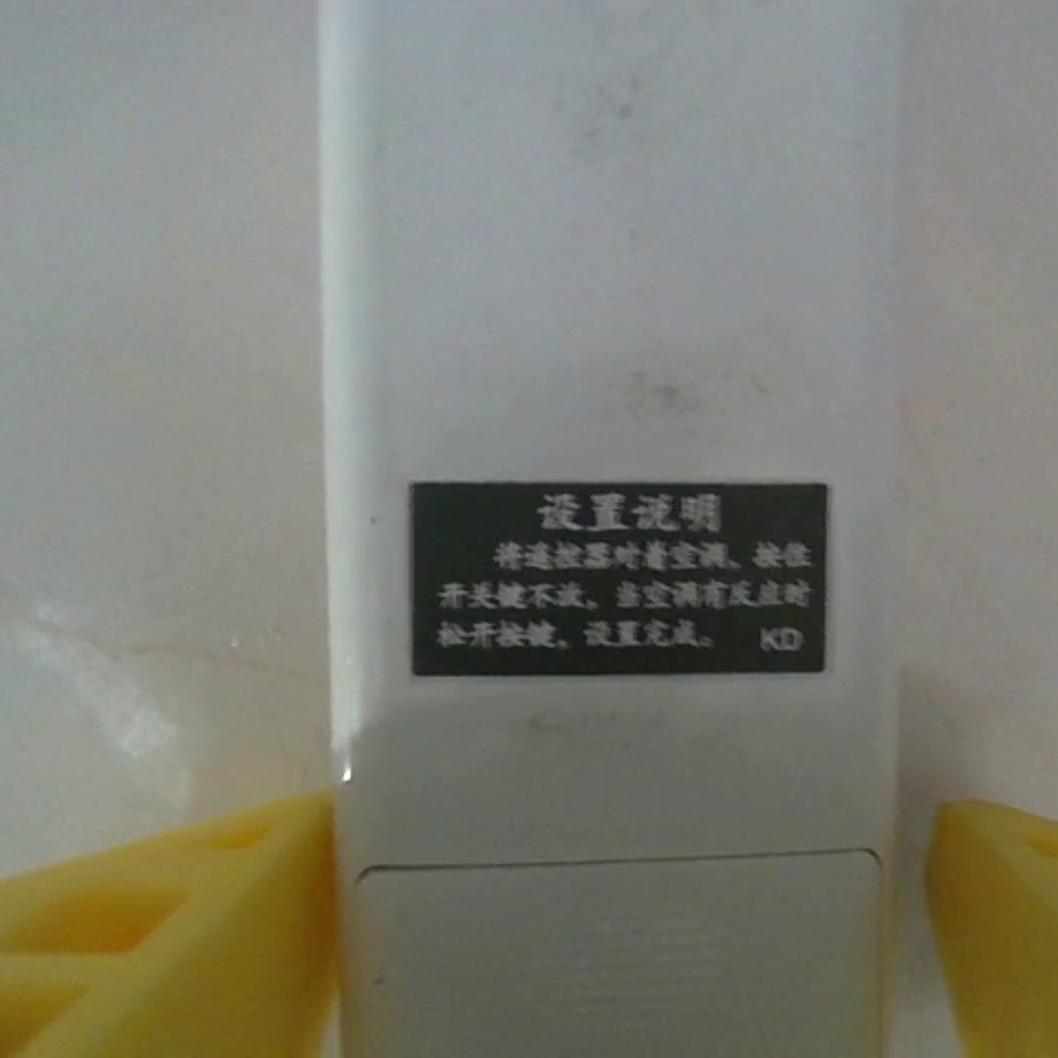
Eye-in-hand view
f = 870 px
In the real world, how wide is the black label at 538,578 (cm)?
~1.7 centimetres
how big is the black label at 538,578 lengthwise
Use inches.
~1.4 inches
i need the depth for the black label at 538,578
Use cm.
~7.6 centimetres
